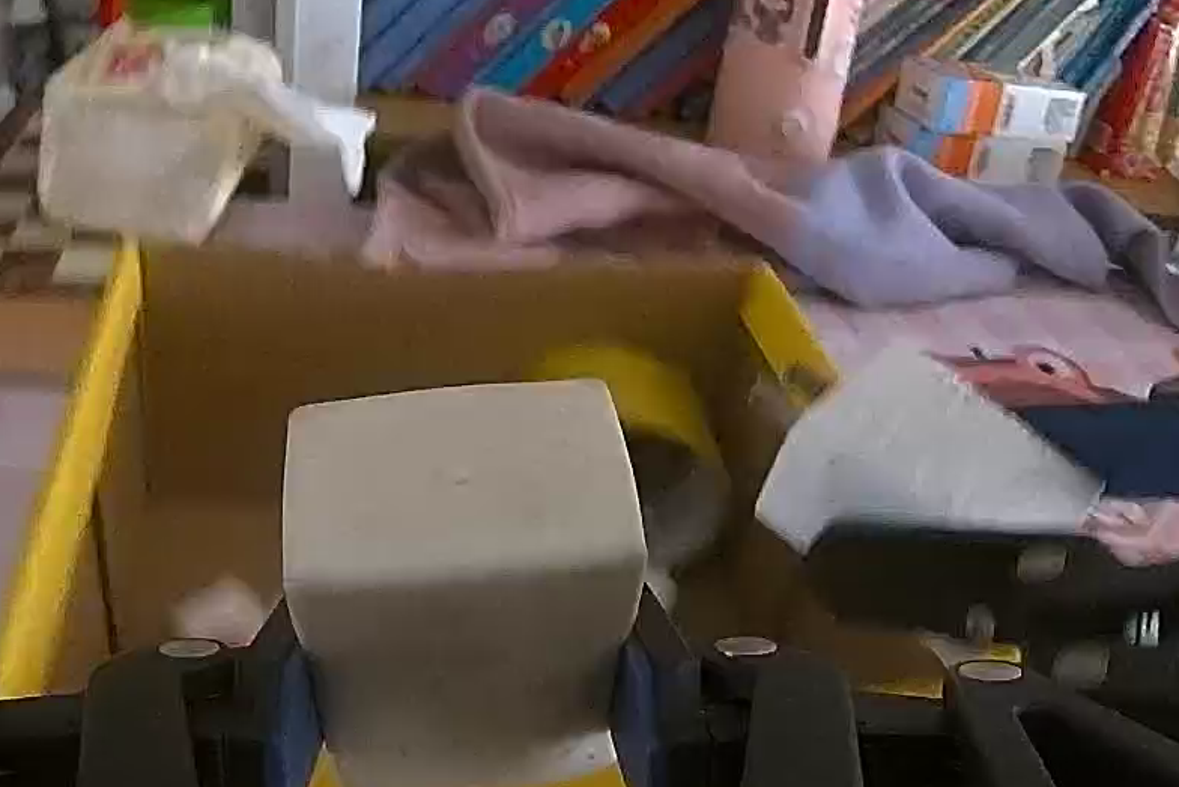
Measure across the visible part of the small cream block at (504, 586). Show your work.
True size ≈ 3.4 cm
Opposite edges: (289, 604), (641, 575)
Size in pixels = √((641 - 289)² + (604 - 575)²) = 353 px
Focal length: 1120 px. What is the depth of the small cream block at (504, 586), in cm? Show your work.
Distance from the camera = focal length × true size / size in pixels = 1120 × 3.4 / 353 = 10.8 cm
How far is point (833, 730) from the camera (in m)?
0.083
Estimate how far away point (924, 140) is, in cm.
73.1
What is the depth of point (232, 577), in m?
0.400
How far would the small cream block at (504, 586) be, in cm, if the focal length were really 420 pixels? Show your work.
Distance from the camera = focal length × true size / size in pixels = 420 × 3.4 / 353 = 4.0 cm
